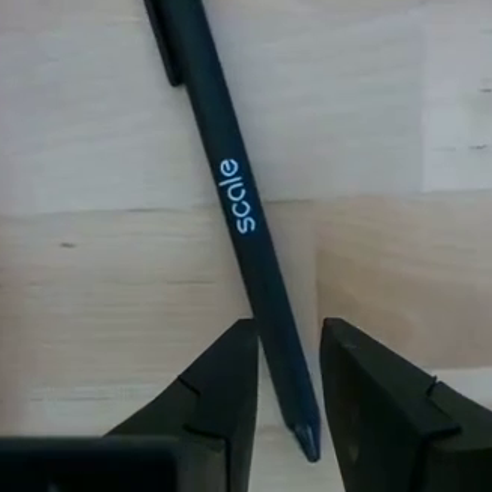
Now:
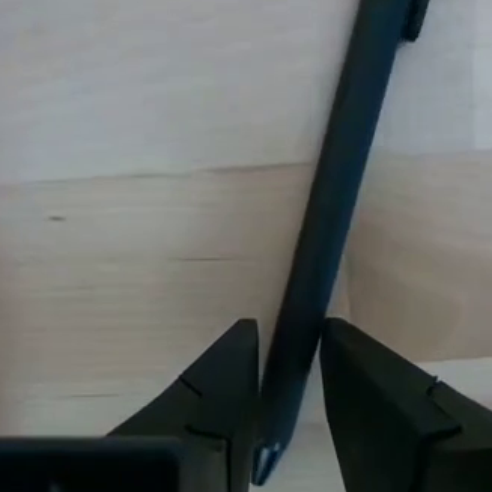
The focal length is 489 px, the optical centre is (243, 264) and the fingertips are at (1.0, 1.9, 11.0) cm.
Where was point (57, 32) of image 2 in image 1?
[69, 89]
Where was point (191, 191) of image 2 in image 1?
[182, 224]
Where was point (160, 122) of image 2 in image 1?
[155, 165]
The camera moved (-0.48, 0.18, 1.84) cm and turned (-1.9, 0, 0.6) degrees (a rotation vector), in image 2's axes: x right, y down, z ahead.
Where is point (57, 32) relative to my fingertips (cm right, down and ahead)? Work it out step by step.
In image 1: (69, 89)
Lens distortion: small
With the camera's turn undone = (69, 89) rotated by (1.9, 0, -0.6) degrees = (65, 72)
Parallax in y = 72 - 32 = 40 px
Pixels from centre = 72 - 264 = -192 px
Depth = (focal length * move down - pixels from centre * move ahead) / parallax = (489 * 0.18 - (-192) * 1.84) / 40 = (88.02 - (-353.28)) / 40 = 441.3 / 40 = 11.0 cm
Right of the camera = (x - centre x) * depth / focal length = (57 - 243) * 11.0 / 489 = -4.2 cm
Down from the camera = (y - centre y) * depth / focal length = (32 - 264) * 11.0 / 489 = -5.2 cm
Offset = (right, down, depth) - fingertips = (-4.2, -5.2, 11.0) - (1.0, 1.9, 11.0) = (-5.2, -7.1, 0.0) cm
Between the fingers? no
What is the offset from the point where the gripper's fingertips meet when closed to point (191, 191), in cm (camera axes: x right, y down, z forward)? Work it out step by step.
In image 1: (182, 224)
Lens distortion: small
With the camera's turn undone = (182, 224) rotated by (1.9, 0, -0.6) degrees = (181, 208)
Parallax in y = 208 - 191 = 17 px
Pixels from centre = 208 - 264 = -56 px
Depth = (focal length * move down - pixels from centre * move ahead) / parallax = (489 * 0.18 - (-56) * 1.84) / 17 = (88.02 - (-103.04)) / 17 = 191.06 / 17 = 11.2 cm
Right of the camera = (x - centre x) * depth / focal length = (191 - 243) * 11.2 / 489 = -1.2 cm
Down from the camera = (y - centre y) * depth / focal length = (191 - 264) * 11.2 / 489 = -1.7 cm
Offset = (right, down, depth) - fingertips = (-1.2, -1.7, 11.2) - (1.0, 1.9, 11.0) = (-2.2, -3.6, 0.2) cm
Between the fingers? no
